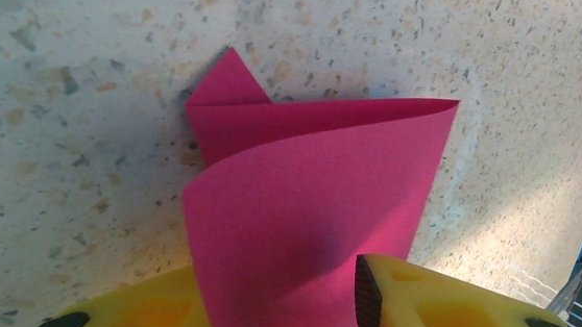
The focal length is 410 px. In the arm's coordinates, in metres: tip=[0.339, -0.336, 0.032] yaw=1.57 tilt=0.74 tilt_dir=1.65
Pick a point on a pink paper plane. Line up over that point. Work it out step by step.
Pink paper plane: pixel (311, 185)
Spot straight below the gripper: (303, 269)
Offset right in the image ≈ 0.003 m
Offset up in the image ≈ 0.021 m
Image right, in the arm's axes = (cos(yaw), sin(yaw)) = (cos(1.57), sin(1.57)) = (0.001, 1.000)
Image up, in the arm's axes = (-sin(yaw), cos(yaw)) = (-1.000, 0.001)
Move = offset right × image right + offset up × image up = 0.003 × (0.001, 1.000) + 0.021 × (-1.000, 0.001) = (-0.021, 0.003) m
Goal = tip + move = (0.339, -0.336) + (-0.021, 0.003) = (0.318, -0.333) m
Distance to move = √((-0.021)² + 0.003²) = 0.021 m
Lined up already (within 0.02 m)? 0.021 ≥ 0.02, so no
